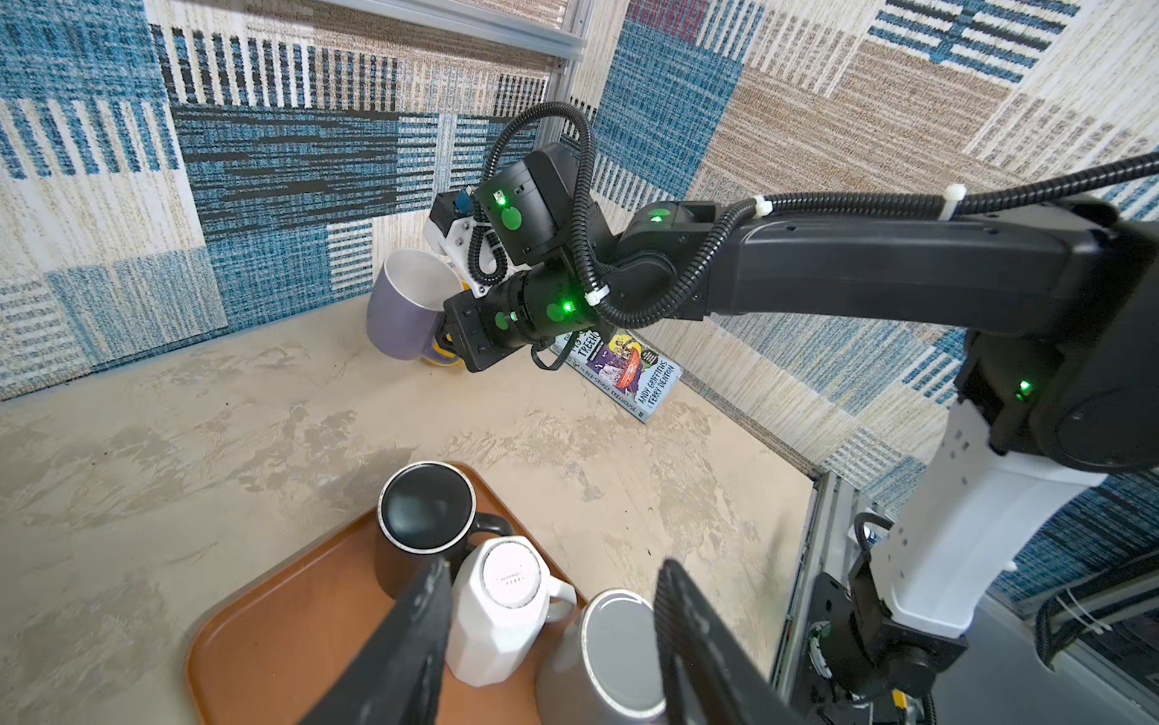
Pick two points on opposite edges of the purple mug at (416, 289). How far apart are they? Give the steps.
True span ≈ 11.5 cm
Opposite edges: (409, 360), (421, 250)
Span in pixels = √((421 − 409)² + (360 − 250)²) = 111 px
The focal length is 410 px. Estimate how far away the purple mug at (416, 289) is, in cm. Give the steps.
Distance from the camera = focal length × true span / span in pixels = 410 × 11.5 / 111 = 42.5 cm
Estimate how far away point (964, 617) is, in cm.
32.7
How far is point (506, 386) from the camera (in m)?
0.60
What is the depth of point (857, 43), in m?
0.49
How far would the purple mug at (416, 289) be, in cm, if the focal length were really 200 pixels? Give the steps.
Distance from the camera = focal length × true span / span in pixels = 200 × 11.5 / 111 = 20.7 cm
